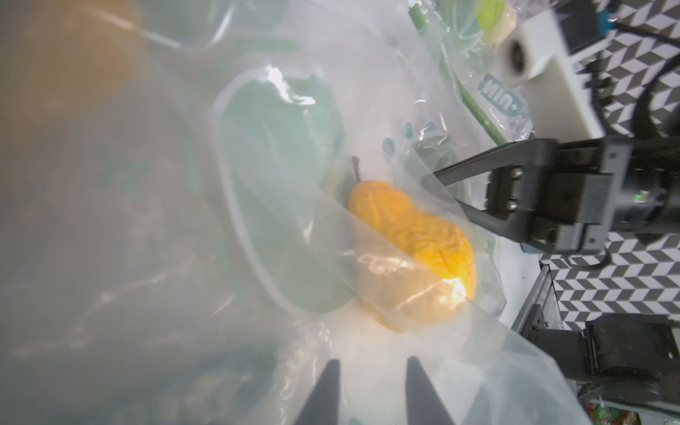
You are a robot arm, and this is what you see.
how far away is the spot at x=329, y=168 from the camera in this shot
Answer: Approximately 14.1 centimeters
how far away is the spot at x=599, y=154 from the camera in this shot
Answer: Approximately 12.3 centimeters
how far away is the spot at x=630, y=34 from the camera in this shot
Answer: Approximately 43.4 centimeters
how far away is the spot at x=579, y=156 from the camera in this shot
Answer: Approximately 13.1 centimeters
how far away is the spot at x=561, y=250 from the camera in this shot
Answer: Approximately 13.8 centimeters
